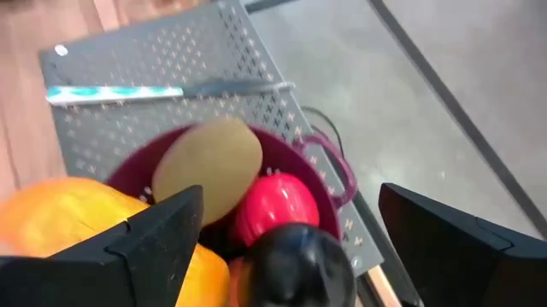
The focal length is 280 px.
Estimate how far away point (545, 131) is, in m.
1.425
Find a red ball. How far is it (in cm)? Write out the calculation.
Location: (278, 204)
Endpoints: (236, 217), (311, 194)
Span in the image = √((311 − 236)² + (217 − 194)²) = 78 px
Real span ≈ 4.7 cm
Distance from the camera = focal length × real span / span in the image = 280 × 4.7 / 78 = 16.9 cm
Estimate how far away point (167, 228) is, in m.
0.076
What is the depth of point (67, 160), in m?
0.243
